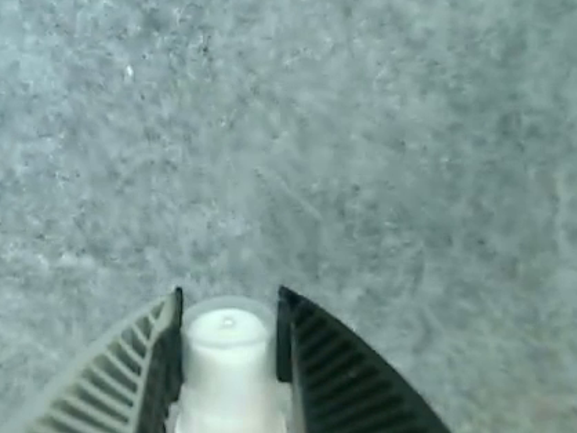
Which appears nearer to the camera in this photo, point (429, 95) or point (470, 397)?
point (429, 95)

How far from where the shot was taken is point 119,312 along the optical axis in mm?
166

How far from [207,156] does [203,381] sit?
0.056 m

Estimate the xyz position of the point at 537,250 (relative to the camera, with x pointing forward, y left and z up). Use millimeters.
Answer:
(168, -66, -9)

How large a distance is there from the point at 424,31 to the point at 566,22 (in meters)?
0.032

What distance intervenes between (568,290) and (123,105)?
0.127 m

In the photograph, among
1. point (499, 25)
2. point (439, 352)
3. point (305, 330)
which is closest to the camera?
point (305, 330)

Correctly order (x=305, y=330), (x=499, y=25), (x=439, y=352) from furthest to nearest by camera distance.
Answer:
1. (x=439, y=352)
2. (x=499, y=25)
3. (x=305, y=330)

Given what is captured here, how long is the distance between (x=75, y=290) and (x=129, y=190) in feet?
0.106

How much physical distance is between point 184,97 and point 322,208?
44 mm

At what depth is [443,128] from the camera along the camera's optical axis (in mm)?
154

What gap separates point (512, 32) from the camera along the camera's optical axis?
14.6 centimetres

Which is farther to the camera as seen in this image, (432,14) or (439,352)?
(439,352)

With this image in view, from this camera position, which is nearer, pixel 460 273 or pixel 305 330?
pixel 305 330

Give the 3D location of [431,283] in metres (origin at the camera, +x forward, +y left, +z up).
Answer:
(0.170, -0.039, -0.018)

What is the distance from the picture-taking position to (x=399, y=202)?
160 millimetres

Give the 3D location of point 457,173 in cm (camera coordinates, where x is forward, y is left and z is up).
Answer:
(15.8, -4.2, 1.1)

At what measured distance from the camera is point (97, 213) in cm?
15.6

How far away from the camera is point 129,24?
0.140 meters

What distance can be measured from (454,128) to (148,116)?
2.91 inches

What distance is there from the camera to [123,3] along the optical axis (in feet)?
0.455

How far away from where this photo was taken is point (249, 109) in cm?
14.9

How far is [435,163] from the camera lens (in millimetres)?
157
